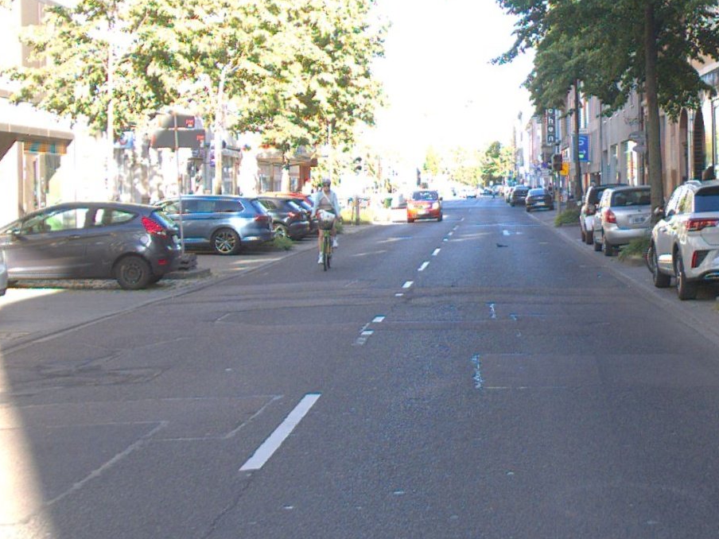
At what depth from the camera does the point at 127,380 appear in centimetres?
1109

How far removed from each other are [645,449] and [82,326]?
10.0 meters

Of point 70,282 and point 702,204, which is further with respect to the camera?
point 70,282

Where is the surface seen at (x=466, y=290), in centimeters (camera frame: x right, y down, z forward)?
(155, 30, 1857)

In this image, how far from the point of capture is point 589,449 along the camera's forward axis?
24.2ft

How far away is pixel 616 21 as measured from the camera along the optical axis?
2377 centimetres

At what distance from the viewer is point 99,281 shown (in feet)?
78.7

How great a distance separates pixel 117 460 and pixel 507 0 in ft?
57.6

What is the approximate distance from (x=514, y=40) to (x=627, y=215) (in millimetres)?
5537

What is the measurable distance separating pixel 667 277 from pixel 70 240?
33.1ft

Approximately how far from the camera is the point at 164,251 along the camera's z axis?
2263 cm

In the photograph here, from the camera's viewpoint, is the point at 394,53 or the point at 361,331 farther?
the point at 394,53

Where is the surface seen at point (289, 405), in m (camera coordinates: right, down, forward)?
(-0.48, 0.90, 9.22)

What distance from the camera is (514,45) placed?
25207 mm

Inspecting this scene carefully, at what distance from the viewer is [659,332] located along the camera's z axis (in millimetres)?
12933

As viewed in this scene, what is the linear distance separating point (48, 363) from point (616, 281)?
33.0 feet

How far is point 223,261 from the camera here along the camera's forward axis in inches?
1157

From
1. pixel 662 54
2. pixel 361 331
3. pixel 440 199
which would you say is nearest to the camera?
pixel 361 331

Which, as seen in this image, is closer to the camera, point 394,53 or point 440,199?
point 394,53

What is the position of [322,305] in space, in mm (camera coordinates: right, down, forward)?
(-471, 448, 17113)

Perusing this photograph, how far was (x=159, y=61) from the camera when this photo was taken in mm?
25627

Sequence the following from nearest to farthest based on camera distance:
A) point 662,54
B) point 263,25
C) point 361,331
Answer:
1. point 361,331
2. point 662,54
3. point 263,25

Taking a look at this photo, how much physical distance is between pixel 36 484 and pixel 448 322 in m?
8.01
